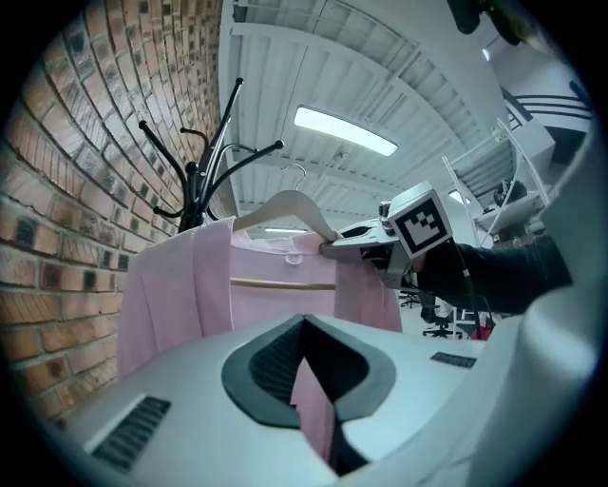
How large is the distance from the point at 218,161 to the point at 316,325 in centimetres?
45.4

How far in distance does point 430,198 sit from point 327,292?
0.18m

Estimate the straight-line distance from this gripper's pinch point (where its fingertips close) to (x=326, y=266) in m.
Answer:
0.12

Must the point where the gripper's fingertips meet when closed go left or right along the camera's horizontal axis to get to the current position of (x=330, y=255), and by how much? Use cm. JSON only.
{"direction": "right", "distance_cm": 3.4}

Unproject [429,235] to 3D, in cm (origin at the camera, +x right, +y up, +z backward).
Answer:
(14.1, 0.5, -12.9)

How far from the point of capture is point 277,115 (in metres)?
1.41

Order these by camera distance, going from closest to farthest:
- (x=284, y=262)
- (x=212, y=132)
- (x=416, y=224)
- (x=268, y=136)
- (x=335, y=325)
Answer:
(x=335, y=325) → (x=416, y=224) → (x=284, y=262) → (x=212, y=132) → (x=268, y=136)

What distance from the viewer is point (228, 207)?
186.3 cm

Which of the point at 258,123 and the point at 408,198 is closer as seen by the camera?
the point at 408,198

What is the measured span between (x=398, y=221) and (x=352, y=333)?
0.410ft

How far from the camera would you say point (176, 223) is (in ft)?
1.90

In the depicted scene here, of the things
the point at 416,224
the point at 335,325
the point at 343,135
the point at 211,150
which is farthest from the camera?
the point at 343,135

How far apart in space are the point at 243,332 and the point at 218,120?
59.70 inches

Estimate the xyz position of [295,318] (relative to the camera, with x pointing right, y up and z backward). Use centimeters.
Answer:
(-0.6, -5.8, -9.9)

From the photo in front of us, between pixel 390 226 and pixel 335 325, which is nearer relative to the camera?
pixel 335 325

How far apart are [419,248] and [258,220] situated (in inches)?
8.23

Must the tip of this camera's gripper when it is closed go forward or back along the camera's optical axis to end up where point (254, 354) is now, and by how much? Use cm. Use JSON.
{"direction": "back", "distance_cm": 5.5}

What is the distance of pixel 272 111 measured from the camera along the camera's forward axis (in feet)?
4.43

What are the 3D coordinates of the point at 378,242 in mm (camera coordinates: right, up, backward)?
(95, -3, -169)

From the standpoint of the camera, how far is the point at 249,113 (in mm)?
1335

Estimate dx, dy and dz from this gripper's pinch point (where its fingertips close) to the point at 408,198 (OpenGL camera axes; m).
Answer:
(0.116, 0.103, -0.034)

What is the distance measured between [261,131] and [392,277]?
7.251ft

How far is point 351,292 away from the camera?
0.21m

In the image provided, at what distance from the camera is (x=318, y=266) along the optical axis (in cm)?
21.9

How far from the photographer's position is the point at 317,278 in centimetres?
21.3

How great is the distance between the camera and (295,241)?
235 mm
